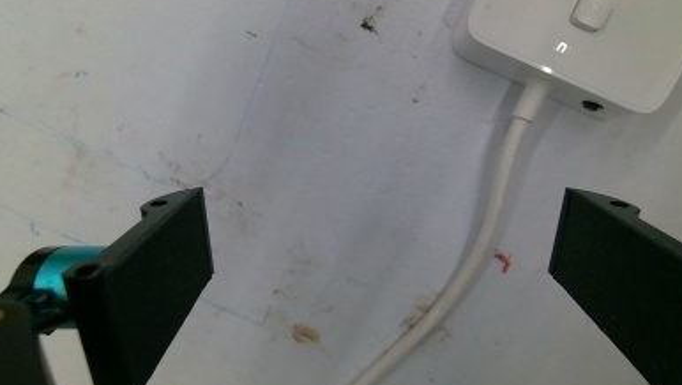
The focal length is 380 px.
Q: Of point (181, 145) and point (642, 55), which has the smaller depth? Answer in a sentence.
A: Of point (181, 145) and point (642, 55), nearest the camera position is point (642, 55).
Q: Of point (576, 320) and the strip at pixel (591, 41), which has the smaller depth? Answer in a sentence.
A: Of point (576, 320) and the strip at pixel (591, 41), nearest the camera position is the strip at pixel (591, 41).
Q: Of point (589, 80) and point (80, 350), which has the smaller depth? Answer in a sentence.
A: Of point (589, 80) and point (80, 350), nearest the camera position is point (589, 80).
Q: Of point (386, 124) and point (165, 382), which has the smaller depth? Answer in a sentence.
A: Of point (386, 124) and point (165, 382), nearest the camera position is point (386, 124).
